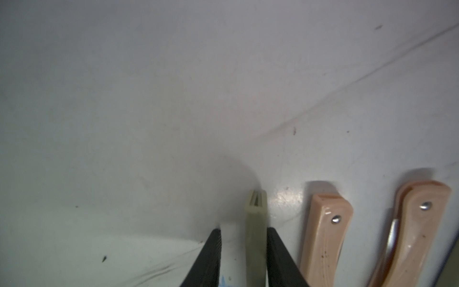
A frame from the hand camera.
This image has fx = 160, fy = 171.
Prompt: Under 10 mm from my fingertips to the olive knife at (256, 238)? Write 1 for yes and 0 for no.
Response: 0

